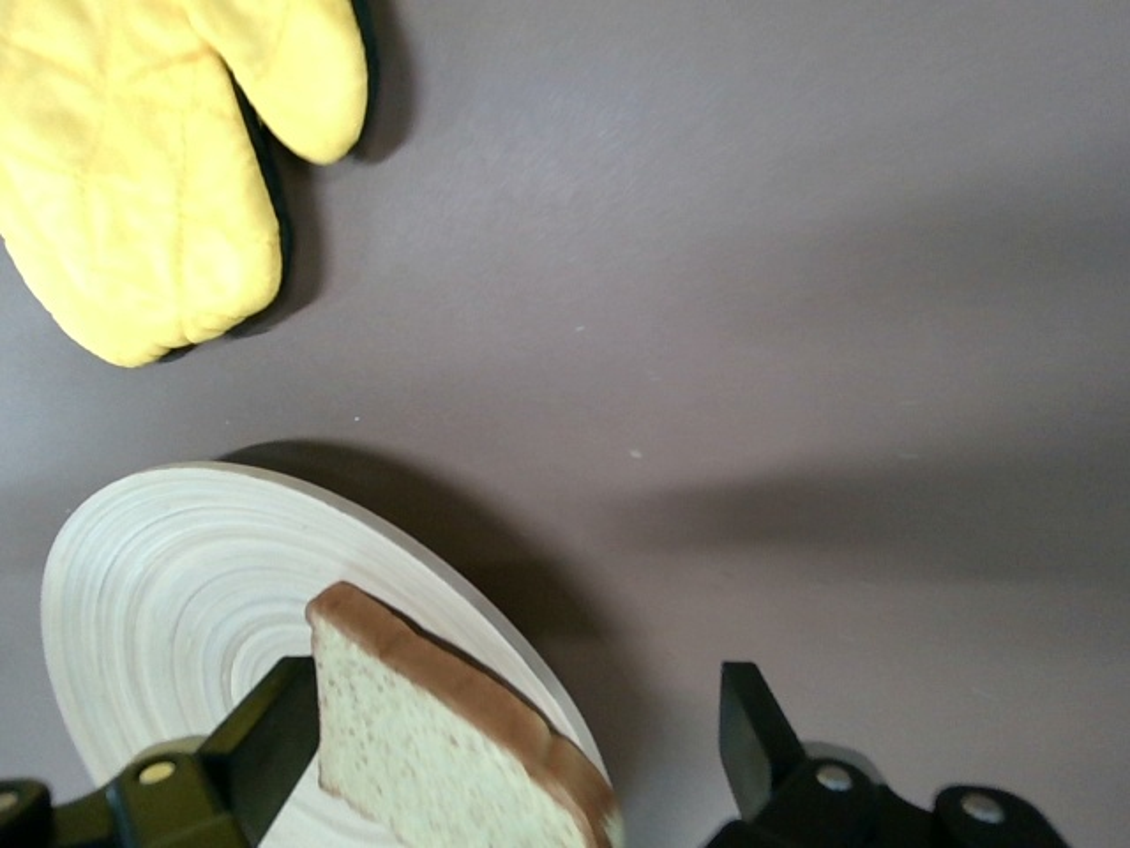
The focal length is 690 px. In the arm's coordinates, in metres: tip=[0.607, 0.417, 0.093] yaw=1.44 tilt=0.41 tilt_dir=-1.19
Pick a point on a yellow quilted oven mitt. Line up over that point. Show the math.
Yellow quilted oven mitt: pixel (138, 225)
Going straight down, the gripper lands at: (625, 518)
Error right in the image ≈ -0.174 m
Error up in the image ≈ 0.104 m
Image right, in the arm's axes = (cos(yaw), sin(yaw)) = (cos(1.44), sin(1.44)) = (0.130, 0.991)
Image up, in the arm's axes = (-sin(yaw), cos(yaw)) = (-0.991, 0.130)
Move = error right × image right + error up × image up = -0.174 × (0.130, 0.991) + 0.104 × (-0.991, 0.130) = (-0.126, -0.159) m
Goal = tip + move = (0.607, 0.417) + (-0.126, -0.159) = (0.481, 0.258) m
Length of the move = √((-0.126)² + (-0.159)²) = 0.203 m
Already lined up (within 0.02 m)? 0.203 ≥ 0.02, so no
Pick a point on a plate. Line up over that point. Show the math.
Plate: pixel (182, 578)
Going straight down, the gripper lands at: (625, 518)
Error right in the image ≈ -0.196 m
Error up in the image ≈ -0.047 m
Image right, in the arm's axes = (cos(yaw), sin(yaw)) = (cos(1.44), sin(1.44)) = (0.130, 0.991)
Image up, in the arm's axes = (-sin(yaw), cos(yaw)) = (-0.991, 0.130)
Move = error right × image right + error up × image up = -0.196 × (0.130, 0.991) + (-0.047) × (-0.991, 0.130) = (0.021, -0.200) m
Goal = tip + move = (0.607, 0.417) + (0.021, -0.200) = (0.628, 0.217) m
Length of the move = √(0.021² + (-0.200)²) = 0.201 m
Already lined up (within 0.02 m)? 0.201 ≥ 0.02, so no
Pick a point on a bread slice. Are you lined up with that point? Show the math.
Bread slice: pixel (436, 751)
Going straight down, the gripper lands at: (625, 518)
Error right in the image ≈ -0.056 m
Error up in the image ≈ -0.079 m
Image right, in the arm's axes = (cos(yaw), sin(yaw)) = (cos(1.44), sin(1.44)) = (0.130, 0.991)
Image up, in the arm's axes = (-sin(yaw), cos(yaw)) = (-0.991, 0.130)
Move = error right × image right + error up × image up = -0.056 × (0.130, 0.991) + (-0.079) × (-0.991, 0.130) = (0.071, -0.066) m
Goal = tip + move = (0.607, 0.417) + (0.071, -0.066) = (0.678, 0.351) m
Length of the move = √(0.071² + (-0.066)²) = 0.097 m
Lined up (within 0.02 m)? 0.097 ≥ 0.02, so no
